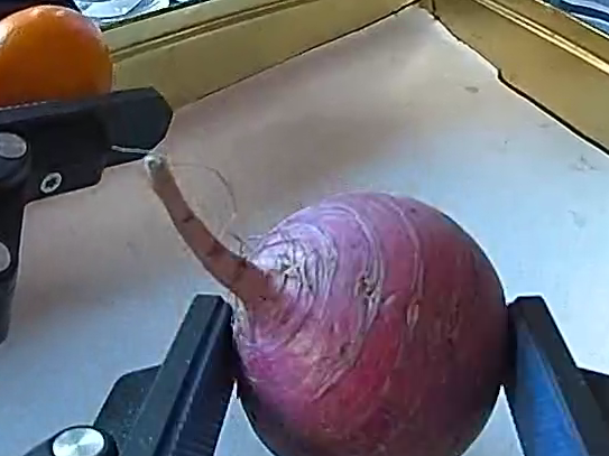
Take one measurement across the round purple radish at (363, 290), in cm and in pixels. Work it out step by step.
Actual size ≈ 4.1 cm
Endpoints: (235, 344), (476, 243)
Size in the image = √((476 - 235)² + (344 - 243)²) = 261 px
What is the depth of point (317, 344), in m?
0.094
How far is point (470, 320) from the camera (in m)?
0.100
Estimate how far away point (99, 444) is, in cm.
7.5
